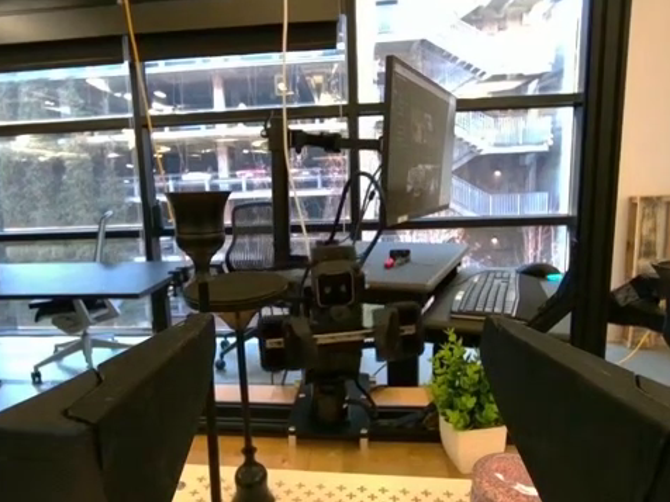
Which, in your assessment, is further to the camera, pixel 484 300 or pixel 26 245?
pixel 26 245

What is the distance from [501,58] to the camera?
3218 mm

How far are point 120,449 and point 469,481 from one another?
1.237 feet

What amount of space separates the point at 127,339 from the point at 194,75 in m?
2.00

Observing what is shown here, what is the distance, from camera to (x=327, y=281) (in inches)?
21.29

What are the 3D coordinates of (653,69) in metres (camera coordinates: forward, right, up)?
(2.908, 1.945, 1.111)

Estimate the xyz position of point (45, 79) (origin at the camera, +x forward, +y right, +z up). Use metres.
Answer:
(3.192, -2.129, 1.265)

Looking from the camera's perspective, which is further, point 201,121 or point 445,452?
point 201,121

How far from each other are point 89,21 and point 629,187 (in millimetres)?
3759

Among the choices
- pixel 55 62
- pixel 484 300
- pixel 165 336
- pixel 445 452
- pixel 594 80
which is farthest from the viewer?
pixel 55 62

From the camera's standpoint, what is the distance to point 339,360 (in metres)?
0.54

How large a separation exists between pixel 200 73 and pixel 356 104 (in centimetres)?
114.1

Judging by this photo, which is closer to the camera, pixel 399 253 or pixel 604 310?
pixel 604 310

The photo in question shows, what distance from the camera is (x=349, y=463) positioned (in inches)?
25.06

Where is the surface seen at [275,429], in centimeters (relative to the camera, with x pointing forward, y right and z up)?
(70.4, -9.4, -28.0)

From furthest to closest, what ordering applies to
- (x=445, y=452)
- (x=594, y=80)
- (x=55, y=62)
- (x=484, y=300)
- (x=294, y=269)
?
(x=55, y=62) > (x=294, y=269) > (x=484, y=300) > (x=445, y=452) > (x=594, y=80)

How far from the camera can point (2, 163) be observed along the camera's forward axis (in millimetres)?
3278

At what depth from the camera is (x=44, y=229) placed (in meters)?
3.35

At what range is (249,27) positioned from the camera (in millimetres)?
3053

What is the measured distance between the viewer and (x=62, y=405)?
5.9 cm

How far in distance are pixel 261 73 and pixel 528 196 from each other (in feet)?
6.96

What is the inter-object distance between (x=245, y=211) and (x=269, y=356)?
9.599ft

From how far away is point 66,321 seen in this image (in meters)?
2.79
